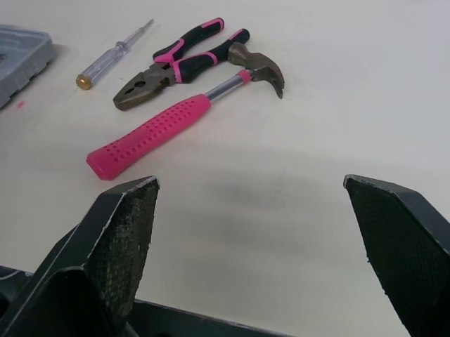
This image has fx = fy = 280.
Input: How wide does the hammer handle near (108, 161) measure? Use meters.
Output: 0.020 meters
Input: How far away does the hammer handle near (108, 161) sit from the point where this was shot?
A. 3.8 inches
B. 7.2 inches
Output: B
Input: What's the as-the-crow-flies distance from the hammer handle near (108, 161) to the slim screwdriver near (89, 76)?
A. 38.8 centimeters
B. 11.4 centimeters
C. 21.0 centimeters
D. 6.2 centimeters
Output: B
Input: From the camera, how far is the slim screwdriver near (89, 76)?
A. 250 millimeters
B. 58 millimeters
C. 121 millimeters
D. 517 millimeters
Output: A
